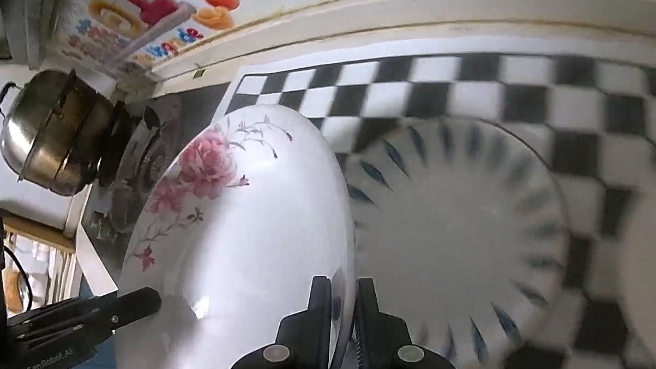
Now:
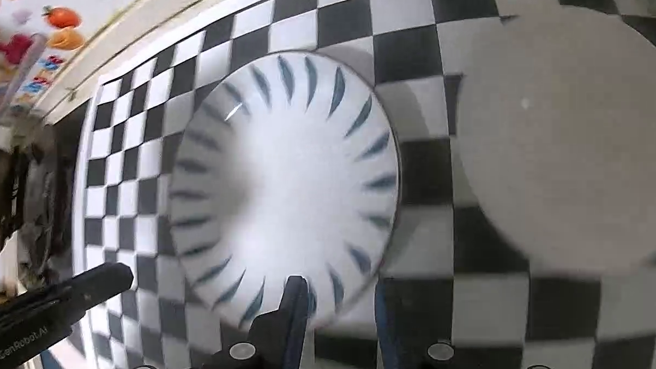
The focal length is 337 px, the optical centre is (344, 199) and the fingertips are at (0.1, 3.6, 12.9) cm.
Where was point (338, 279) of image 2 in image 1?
[480, 334]
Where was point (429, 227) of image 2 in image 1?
[564, 310]
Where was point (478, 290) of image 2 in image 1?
[585, 366]
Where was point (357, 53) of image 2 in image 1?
[532, 137]
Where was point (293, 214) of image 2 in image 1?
[448, 266]
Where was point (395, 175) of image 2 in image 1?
[558, 261]
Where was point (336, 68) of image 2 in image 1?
[523, 149]
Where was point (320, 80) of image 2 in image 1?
[507, 156]
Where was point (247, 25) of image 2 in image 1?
[427, 74]
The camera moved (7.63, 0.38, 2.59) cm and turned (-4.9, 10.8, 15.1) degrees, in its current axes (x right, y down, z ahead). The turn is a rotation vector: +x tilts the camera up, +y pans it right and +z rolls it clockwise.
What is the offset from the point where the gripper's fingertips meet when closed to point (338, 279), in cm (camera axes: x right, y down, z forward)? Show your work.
Same point in image 1: (480, 334)
Lens distortion: too large to triangulate
Depth: about 21.2 cm
Right of the camera = (x - centre x) * depth / focal length = (338 - 344) * 21.2 / 337 = -0.4 cm
Down from the camera = (y - centre y) * depth / focal length = (279 - 199) * 21.2 / 337 = 5.0 cm
Offset = (right, down, depth) - fingertips = (-0.4, 5.0, 21.2) - (0.1, 3.6, 12.9) = (-0.5, 1.4, 8.3) cm
If I closed now, would that point be between the fingertips? no
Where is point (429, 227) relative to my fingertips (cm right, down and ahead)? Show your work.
Same point in image 1: (564, 310)
Lens distortion: too large to triangulate
Depth: about 19.1 cm
Right of the camera = (x - centre x) * depth / focal length = (429 - 344) * 19.1 / 337 = 4.8 cm
Down from the camera = (y - centre y) * depth / focal length = (227 - 199) * 19.1 / 337 = 1.6 cm
Offset = (right, down, depth) - fingertips = (4.8, 1.6, 19.1) - (0.1, 3.6, 12.9) = (4.7, -2.0, 6.2) cm
If I closed now, would that point be between the fingertips? no
